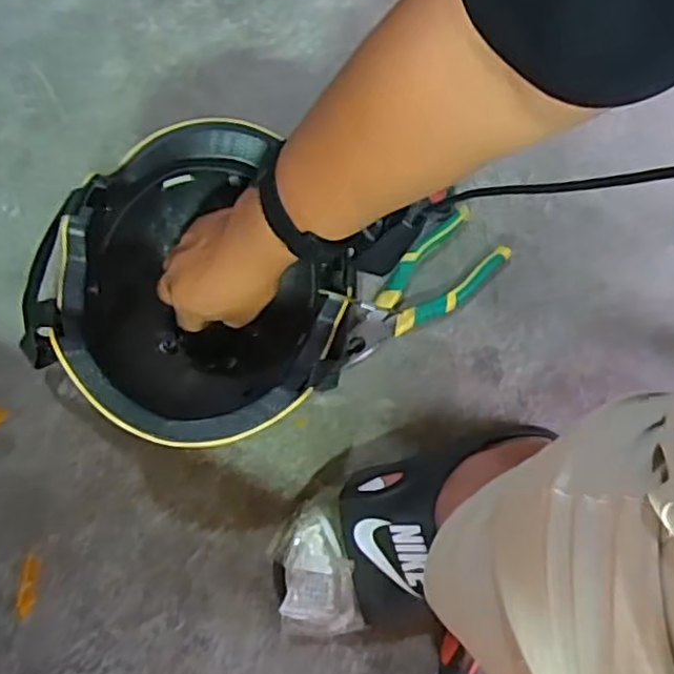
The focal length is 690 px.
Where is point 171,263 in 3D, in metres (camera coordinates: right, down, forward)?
(-0.131, -0.058, 0.546)

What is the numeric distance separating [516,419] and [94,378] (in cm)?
37.2

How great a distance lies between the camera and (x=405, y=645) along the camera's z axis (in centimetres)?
59.1

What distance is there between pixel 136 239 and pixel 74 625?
33.2 cm

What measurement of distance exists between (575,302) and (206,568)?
1.385 ft

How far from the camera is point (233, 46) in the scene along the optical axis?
73.0cm

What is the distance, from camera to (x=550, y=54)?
27.3 cm

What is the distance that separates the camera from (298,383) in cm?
49.6

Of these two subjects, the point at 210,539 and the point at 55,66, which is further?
the point at 55,66

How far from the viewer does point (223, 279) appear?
0.500m

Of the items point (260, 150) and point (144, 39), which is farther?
point (144, 39)

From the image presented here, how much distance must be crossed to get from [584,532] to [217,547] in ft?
1.475

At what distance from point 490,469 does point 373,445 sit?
0.374 ft

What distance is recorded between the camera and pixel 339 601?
21.55 inches

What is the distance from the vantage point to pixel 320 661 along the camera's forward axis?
58.8 cm

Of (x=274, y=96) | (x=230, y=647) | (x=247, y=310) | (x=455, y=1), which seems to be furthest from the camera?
(x=274, y=96)

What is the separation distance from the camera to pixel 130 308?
599mm

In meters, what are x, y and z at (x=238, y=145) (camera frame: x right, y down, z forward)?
(-0.082, -0.158, 0.570)

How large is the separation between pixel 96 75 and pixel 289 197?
40.7 cm

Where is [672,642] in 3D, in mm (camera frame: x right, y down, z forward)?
(73, 67, 151)

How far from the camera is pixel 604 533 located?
0.644ft

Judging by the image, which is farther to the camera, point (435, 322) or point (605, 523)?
point (435, 322)

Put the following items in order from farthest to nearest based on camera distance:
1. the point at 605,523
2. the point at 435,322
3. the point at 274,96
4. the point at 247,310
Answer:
the point at 274,96
the point at 435,322
the point at 247,310
the point at 605,523
